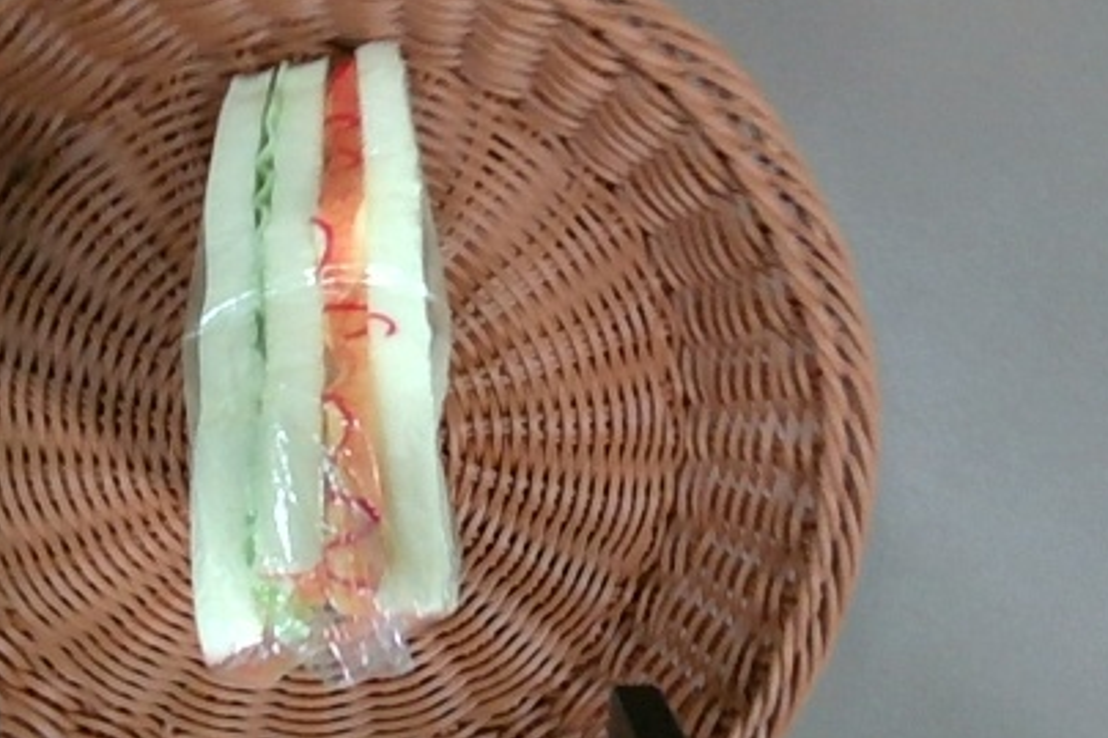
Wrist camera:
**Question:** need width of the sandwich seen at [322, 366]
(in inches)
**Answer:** 2.3in

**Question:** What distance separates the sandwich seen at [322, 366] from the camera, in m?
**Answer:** 0.232m

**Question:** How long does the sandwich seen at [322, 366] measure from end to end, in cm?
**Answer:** 15.1cm

